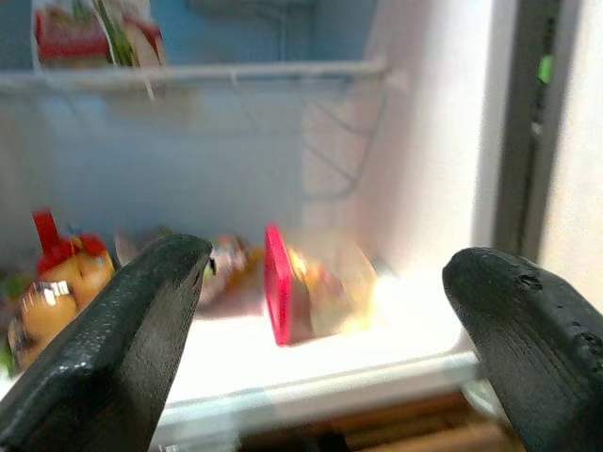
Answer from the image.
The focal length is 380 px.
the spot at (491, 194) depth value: 0.21 m
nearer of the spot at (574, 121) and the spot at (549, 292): The spot at (549, 292)
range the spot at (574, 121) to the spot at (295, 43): 0.36 m
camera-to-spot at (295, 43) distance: 0.45 m
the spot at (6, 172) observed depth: 0.35 m
